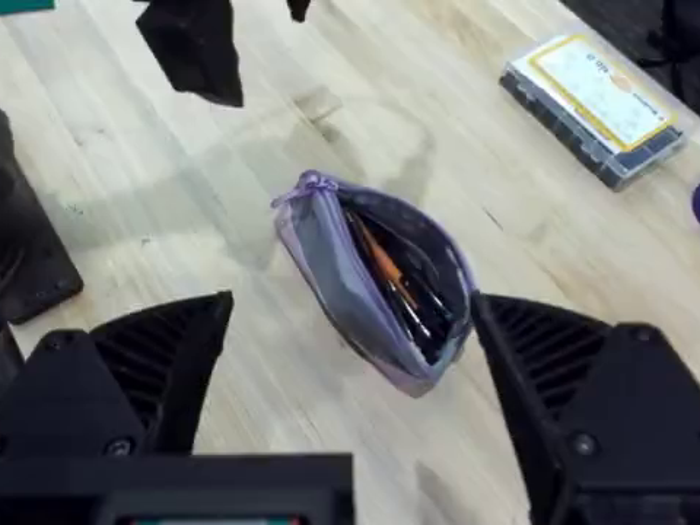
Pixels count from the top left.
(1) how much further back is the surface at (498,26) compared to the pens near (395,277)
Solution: 210 mm
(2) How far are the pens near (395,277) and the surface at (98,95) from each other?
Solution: 401 mm
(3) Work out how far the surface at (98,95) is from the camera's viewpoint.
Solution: 600 mm
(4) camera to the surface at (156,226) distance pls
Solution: 534 mm
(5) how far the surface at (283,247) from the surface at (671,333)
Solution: 391 mm
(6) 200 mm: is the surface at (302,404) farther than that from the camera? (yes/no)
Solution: yes
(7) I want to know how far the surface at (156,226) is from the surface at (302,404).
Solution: 231 mm
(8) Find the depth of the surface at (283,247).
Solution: 534 mm
